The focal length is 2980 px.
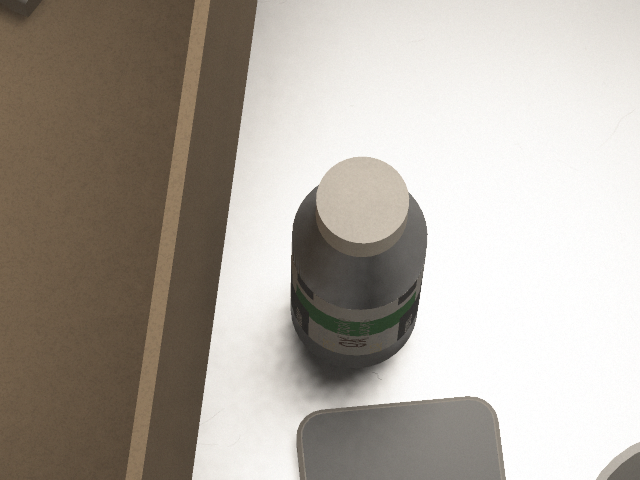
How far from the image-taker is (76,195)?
1.072 metres

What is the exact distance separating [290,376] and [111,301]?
6.9 centimetres

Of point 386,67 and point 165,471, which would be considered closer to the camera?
point 165,471

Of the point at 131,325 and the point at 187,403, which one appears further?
the point at 131,325

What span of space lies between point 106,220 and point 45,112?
0.048 meters

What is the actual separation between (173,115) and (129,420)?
116 mm

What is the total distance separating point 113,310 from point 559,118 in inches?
6.99

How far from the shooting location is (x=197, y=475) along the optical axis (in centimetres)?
103.9

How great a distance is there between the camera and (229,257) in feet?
3.502

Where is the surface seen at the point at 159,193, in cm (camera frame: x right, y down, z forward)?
(-5.8, -1.7, 107.2)

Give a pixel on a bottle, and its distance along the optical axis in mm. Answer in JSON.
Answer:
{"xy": [357, 264], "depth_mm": 972}

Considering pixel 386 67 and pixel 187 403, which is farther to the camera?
pixel 386 67

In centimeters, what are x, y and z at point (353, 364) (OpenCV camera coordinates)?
(1.2, 4.4, 105.0)

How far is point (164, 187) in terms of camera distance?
1073 millimetres

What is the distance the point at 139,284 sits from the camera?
3.478 feet

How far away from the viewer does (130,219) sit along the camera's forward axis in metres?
1.069

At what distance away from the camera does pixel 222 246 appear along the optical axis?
1.061m

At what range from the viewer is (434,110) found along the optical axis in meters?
1.088
